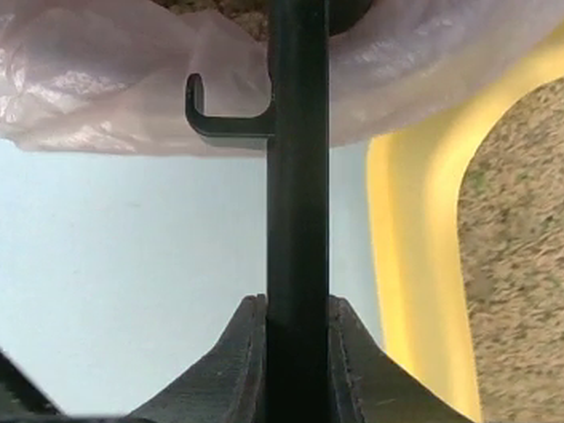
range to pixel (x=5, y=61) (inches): 6.1
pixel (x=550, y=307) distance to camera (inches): 15.3
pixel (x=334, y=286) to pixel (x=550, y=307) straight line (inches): 5.4
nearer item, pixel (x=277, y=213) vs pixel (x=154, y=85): pixel (x=277, y=213)
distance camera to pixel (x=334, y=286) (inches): 16.1
